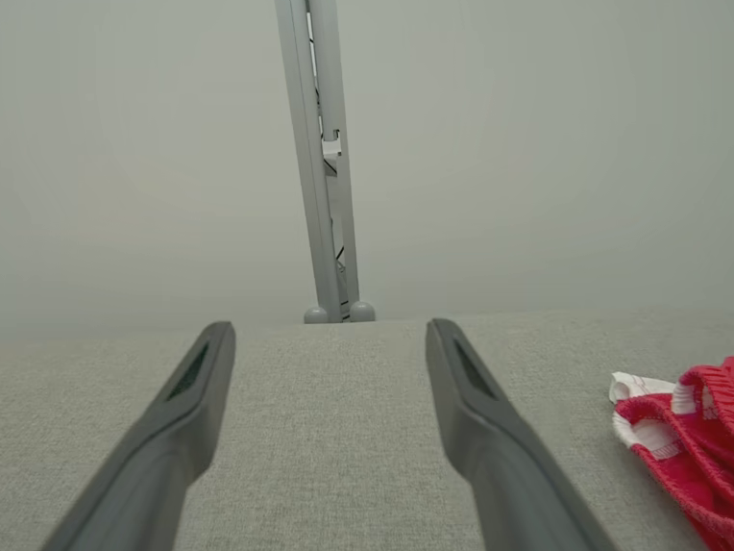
How big is the depth gap between pixel x=639, y=224 and pixel x=598, y=2?
0.108 meters
Which of pixel x=295, y=58 and pixel x=506, y=510 is the camera farther from?
pixel x=295, y=58
Could you tell me how far apart pixel x=16, y=80 and pixel x=277, y=266 really are?
0.431 meters
Say the depth of pixel x=16, y=80.
0.596 meters
